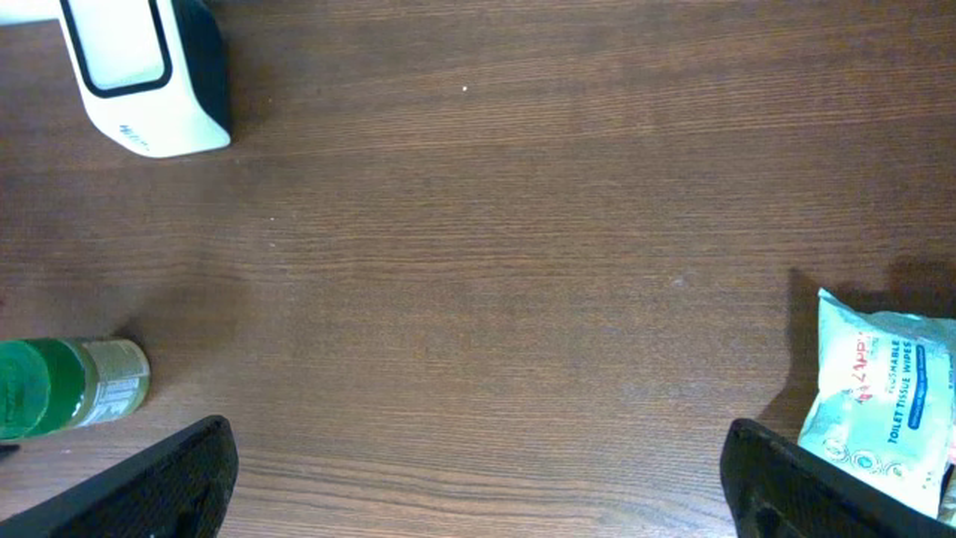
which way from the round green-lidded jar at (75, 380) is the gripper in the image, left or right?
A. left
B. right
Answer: B
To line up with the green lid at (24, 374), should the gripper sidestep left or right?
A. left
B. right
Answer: A
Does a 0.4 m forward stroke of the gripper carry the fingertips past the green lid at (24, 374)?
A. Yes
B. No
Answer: A
